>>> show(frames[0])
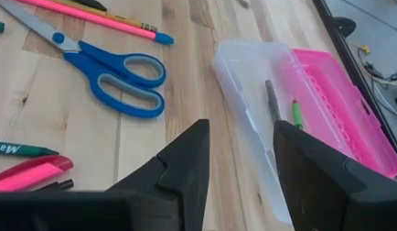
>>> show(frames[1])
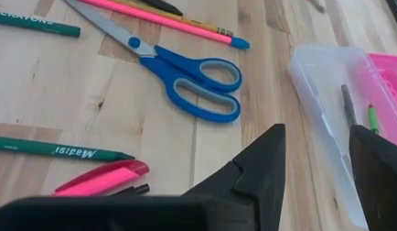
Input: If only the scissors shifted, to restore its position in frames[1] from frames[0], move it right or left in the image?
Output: right
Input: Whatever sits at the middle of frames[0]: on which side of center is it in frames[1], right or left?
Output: right
